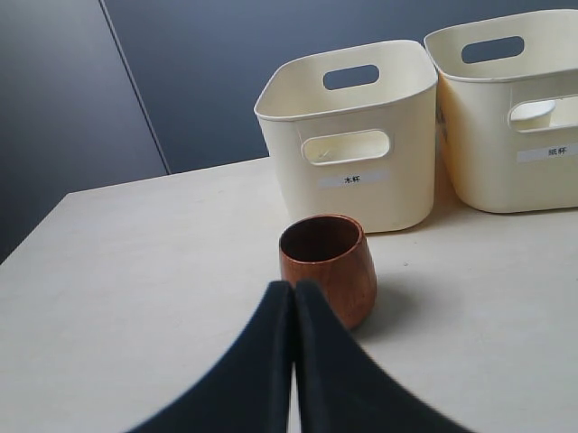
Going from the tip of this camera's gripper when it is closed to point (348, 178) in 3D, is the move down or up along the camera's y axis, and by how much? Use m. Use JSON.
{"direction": "up", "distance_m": 0.051}

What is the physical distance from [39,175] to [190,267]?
0.769 meters

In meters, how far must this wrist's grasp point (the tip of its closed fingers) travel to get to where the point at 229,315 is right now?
0.324

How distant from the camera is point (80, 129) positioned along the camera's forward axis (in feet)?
3.419

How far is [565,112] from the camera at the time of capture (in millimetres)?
582

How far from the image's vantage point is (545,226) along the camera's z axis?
450 millimetres

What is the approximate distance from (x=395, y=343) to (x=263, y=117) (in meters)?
0.242

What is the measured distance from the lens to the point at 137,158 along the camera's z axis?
1084 mm

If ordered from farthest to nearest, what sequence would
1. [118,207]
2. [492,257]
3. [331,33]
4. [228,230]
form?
[331,33] > [118,207] > [228,230] > [492,257]

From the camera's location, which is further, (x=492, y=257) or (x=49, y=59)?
(x=49, y=59)

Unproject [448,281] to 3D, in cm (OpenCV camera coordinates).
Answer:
(14.8, 7.8, 41.0)

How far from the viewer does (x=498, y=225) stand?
0.469 metres

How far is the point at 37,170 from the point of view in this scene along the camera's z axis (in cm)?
108.4

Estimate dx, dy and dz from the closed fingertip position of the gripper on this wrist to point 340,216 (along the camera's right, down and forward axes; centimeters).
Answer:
(4.5, -1.4, 27.4)

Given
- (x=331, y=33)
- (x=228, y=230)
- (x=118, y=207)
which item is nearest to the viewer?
(x=228, y=230)

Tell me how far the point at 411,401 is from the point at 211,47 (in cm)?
98.6

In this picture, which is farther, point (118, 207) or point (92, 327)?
point (118, 207)

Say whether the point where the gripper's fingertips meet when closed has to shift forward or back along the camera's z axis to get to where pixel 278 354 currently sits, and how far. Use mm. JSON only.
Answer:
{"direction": "back", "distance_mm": 38}

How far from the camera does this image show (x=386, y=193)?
18.16 inches

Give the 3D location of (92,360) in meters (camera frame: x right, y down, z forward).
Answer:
(-0.179, 0.151, 0.412)

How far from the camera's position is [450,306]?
0.384 m

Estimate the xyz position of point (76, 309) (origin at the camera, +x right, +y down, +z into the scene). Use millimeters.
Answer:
(-228, 123, 485)

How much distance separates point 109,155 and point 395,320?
0.886 m

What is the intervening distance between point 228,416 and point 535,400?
0.309 m

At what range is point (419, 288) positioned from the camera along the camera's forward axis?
0.410 metres

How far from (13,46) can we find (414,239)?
0.939 m

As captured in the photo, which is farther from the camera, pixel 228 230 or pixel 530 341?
pixel 228 230
